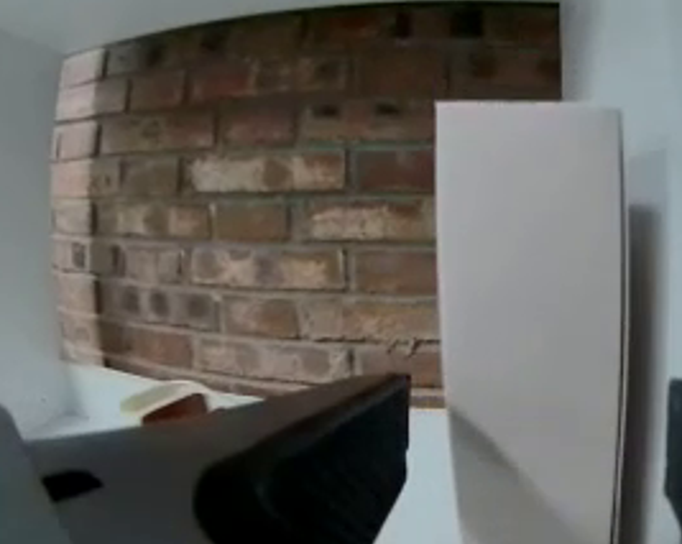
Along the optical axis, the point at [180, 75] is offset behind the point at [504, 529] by 401 mm.
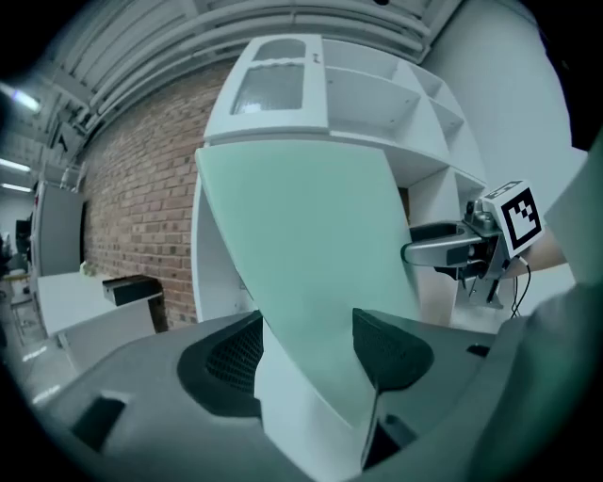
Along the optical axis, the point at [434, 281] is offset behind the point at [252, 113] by 127 mm.
